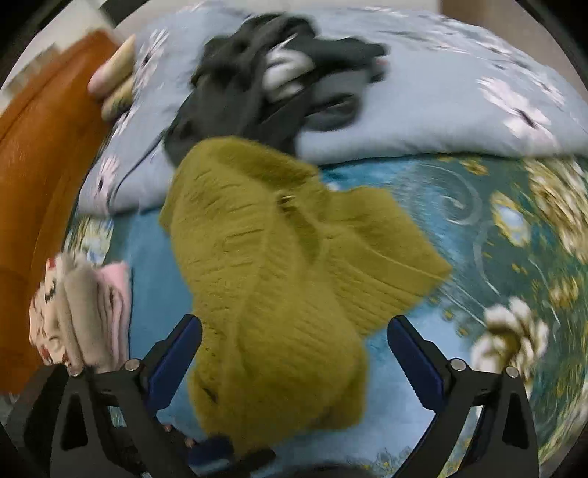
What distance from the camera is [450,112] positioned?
0.235 m

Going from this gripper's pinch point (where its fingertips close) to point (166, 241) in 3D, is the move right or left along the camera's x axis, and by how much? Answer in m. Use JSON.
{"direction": "left", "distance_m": 0.219}

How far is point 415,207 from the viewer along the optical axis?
0.257 meters

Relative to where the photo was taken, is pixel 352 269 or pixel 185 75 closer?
pixel 352 269

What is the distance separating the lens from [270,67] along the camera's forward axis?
0.758 feet

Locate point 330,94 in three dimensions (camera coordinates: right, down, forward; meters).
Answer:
(0.050, -0.209, 0.244)

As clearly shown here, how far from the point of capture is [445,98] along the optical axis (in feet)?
0.805

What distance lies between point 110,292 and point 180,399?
20.9 centimetres

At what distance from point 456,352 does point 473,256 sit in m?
0.119

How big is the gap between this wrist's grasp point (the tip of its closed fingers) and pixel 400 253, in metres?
0.151

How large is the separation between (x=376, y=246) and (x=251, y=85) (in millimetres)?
264

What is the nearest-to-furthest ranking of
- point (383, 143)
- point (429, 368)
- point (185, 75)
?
point (429, 368) < point (383, 143) < point (185, 75)

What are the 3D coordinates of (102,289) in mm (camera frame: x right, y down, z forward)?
(-315, 62, 270)

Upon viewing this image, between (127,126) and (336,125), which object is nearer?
(336,125)

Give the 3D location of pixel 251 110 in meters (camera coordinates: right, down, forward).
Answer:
(-0.053, -0.182, 0.247)

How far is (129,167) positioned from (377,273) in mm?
501

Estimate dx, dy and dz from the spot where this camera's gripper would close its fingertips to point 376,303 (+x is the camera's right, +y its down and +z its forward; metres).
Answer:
(0.084, 0.016, 0.085)

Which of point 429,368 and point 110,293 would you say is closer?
point 429,368

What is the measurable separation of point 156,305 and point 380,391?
34.3 cm

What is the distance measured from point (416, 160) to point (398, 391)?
307 mm

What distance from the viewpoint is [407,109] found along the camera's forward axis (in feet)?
0.850

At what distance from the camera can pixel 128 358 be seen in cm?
28.4

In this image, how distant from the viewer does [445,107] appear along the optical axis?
0.789ft

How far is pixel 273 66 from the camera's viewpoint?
23.0cm

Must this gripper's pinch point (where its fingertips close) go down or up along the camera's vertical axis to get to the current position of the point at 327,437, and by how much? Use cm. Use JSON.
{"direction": "down", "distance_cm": 17.7}

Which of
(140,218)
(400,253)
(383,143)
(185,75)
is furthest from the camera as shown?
(185,75)

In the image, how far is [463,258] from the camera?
8.63 inches
